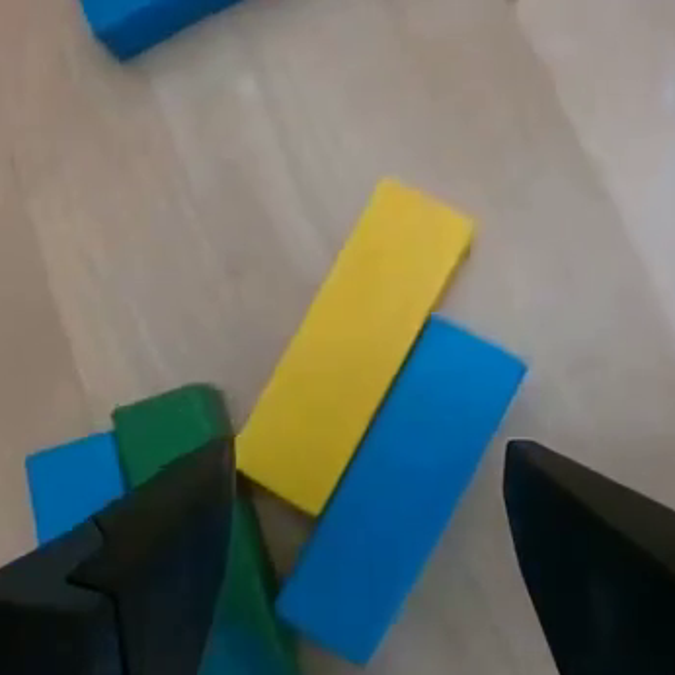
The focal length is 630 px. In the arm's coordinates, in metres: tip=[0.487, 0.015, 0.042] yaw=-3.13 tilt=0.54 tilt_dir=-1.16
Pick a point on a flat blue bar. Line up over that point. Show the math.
Flat blue bar: pixel (402, 484)
Going straight down, the gripper lands at: (390, 457)
Error right in the picture: about 0.003 m
Error up in the picture: about -0.006 m
Picture right, in the arm's axes = (cos(yaw), sin(yaw)) = (cos(-3.13), sin(-3.13)) = (-1.000, -0.012)
Picture up, in the arm's axes = (-sin(yaw), cos(yaw)) = (0.012, -1.000)
Move = error right * picture right + error up * picture up = 0.003 * (-1.000, -0.012) + (-0.006) * (0.012, -1.000) = (-0.003, 0.006) m
Target = tip + move = (0.487, 0.015) + (-0.003, 0.006) = (0.484, 0.021) m
Length of the move = sqrt((-0.003)^2 + 0.006^2) = 0.007 m
Lined up to begin with (within 0.02 m)? 0.007 < 0.02, so yes
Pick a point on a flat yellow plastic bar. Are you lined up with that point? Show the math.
Flat yellow plastic bar: pixel (354, 344)
Going straight down, the gripper lands at: (390, 457)
Error right in the picture: about -0.007 m
Error up in the picture: about 0.024 m
Picture right, in the arm's axes = (cos(yaw), sin(yaw)) = (cos(-3.13), sin(-3.13)) = (-1.000, -0.012)
Picture up, in the arm's axes = (-sin(yaw), cos(yaw)) = (0.012, -1.000)
Move = error right * picture right + error up * picture up = -0.007 * (-1.000, -0.012) + 0.024 * (0.012, -1.000) = (0.007, -0.024) m
Target = tip + move = (0.487, 0.015) + (0.007, -0.024) = (0.494, -0.009) m
Length of the move = sqrt(0.007^2 + (-0.024)^2) = 0.025 m
Lined up (within 0.02 m)? 0.025 >= 0.02, so no
